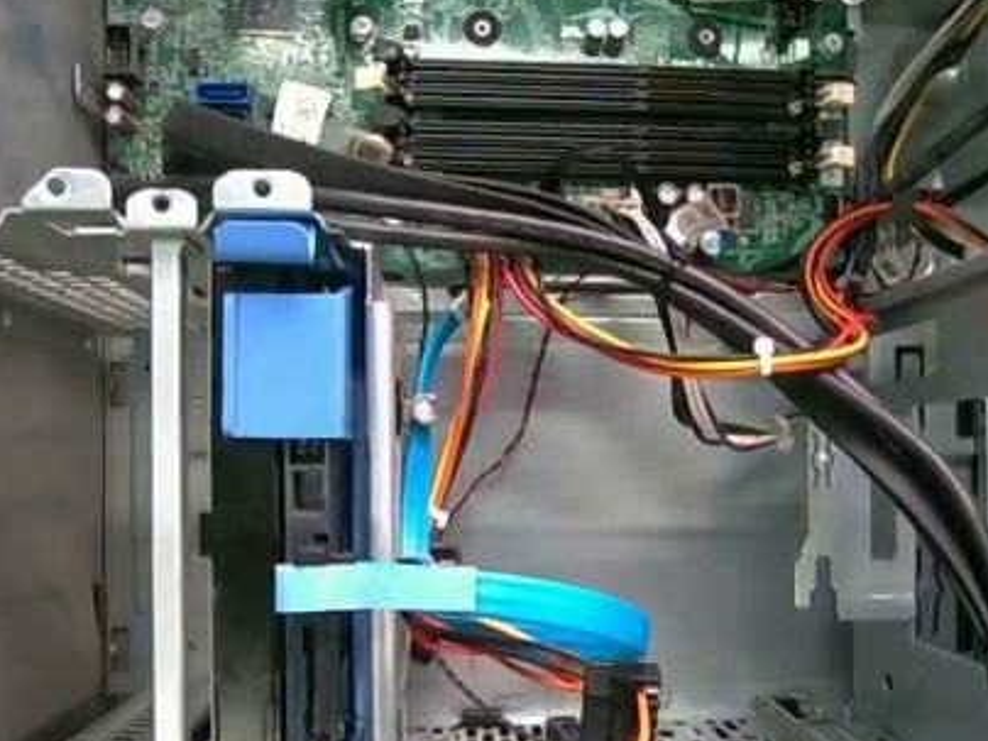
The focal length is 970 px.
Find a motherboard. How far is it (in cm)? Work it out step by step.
Position in the image: (522, 25)
Edge pixels: (103, 69), (849, 69)
Apparent size = 849 - 103 = 746 px
Real size ≈ 24.3 cm
Depth = focal length * real size / apparent size = 970 * 24.3 / 746 = 31.6 cm
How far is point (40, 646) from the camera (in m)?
0.26
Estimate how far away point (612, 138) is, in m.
0.32
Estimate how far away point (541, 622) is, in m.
0.17
